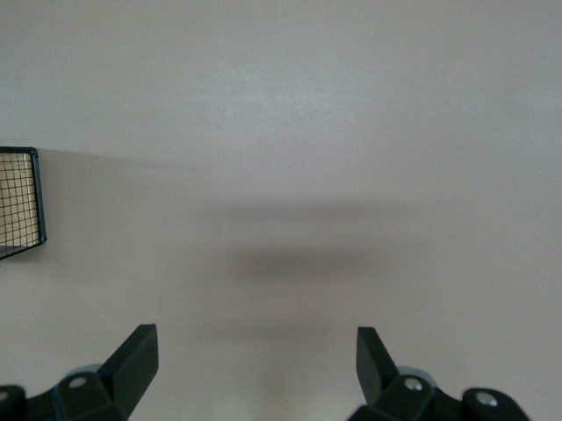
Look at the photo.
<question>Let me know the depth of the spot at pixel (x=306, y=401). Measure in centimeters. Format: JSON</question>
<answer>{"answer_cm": 61.5}</answer>
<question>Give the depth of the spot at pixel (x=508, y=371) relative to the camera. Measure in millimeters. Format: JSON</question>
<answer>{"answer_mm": 600}</answer>
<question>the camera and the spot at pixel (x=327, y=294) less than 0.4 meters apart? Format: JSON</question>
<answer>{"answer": false}</answer>
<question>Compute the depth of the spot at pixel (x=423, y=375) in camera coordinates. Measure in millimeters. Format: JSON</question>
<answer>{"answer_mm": 602}</answer>
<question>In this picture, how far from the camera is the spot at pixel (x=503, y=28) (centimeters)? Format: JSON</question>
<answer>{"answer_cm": 49.6}</answer>
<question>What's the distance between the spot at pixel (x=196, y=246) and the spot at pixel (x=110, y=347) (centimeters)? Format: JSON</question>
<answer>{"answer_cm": 24.9}</answer>
